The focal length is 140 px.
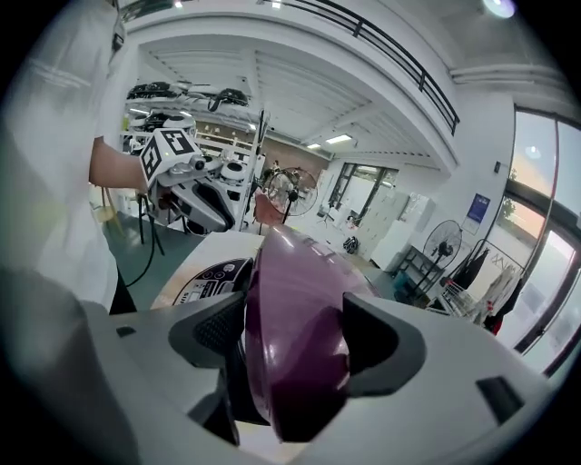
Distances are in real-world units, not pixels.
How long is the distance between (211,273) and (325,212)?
18.473 feet

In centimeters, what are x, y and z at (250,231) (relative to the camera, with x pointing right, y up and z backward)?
(-84.5, -4.2, -274.3)

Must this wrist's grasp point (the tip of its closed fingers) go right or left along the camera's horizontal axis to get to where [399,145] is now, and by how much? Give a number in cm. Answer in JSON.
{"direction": "right", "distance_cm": 259.5}

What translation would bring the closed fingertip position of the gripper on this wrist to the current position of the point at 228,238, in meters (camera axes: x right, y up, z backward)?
(-0.309, 0.006, -0.545)

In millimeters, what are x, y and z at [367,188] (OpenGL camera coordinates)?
(2615, 1402, -4293)

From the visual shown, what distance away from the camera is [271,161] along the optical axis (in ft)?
18.86

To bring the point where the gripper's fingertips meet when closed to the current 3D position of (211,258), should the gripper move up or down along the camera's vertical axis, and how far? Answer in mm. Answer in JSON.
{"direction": "down", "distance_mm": 63}

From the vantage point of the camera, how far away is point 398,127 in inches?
71.52

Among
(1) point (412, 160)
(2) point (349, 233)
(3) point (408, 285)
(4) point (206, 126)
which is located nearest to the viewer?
(3) point (408, 285)

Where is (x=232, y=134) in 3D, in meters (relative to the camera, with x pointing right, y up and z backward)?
(-2.512, 4.048, -4.966)

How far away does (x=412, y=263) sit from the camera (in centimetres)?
217.9

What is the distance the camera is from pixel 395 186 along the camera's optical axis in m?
2.89

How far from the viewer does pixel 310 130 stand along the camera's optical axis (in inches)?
162.26

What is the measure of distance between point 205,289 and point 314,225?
14.155ft

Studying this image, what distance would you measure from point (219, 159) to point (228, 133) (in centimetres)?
505.6

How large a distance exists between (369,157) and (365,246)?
3.16 m

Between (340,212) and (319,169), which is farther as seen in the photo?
(319,169)

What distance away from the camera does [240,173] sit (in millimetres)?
1472

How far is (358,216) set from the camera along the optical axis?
4504 millimetres

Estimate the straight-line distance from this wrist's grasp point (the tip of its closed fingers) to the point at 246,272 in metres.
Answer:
0.13

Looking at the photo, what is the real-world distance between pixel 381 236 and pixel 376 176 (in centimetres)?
236.8

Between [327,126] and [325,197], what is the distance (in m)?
3.06

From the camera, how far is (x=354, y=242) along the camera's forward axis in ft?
10.94

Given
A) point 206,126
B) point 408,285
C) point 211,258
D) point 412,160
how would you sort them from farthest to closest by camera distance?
point 206,126
point 412,160
point 408,285
point 211,258

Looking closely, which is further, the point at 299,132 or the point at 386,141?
the point at 299,132

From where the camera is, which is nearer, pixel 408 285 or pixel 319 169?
pixel 408 285

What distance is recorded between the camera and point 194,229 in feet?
5.65
